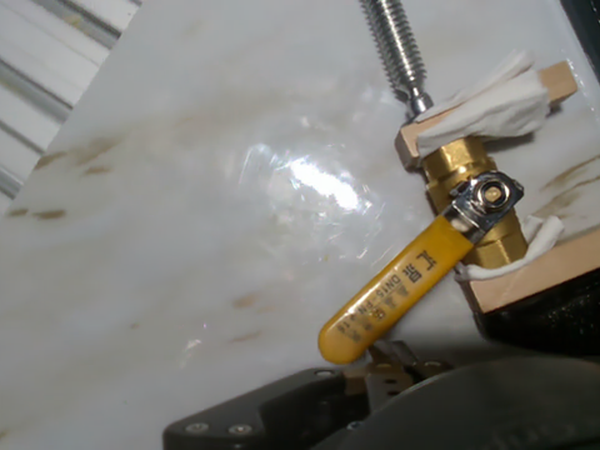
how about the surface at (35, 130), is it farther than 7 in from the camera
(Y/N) Y
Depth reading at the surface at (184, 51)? Close to 11.2 in.
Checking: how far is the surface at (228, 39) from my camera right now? About 11.2 in from the camera.
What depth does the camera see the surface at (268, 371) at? 10.6 in, roughly.
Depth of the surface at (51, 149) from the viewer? It's about 11.3 in away.
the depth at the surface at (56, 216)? That's 11.2 in.
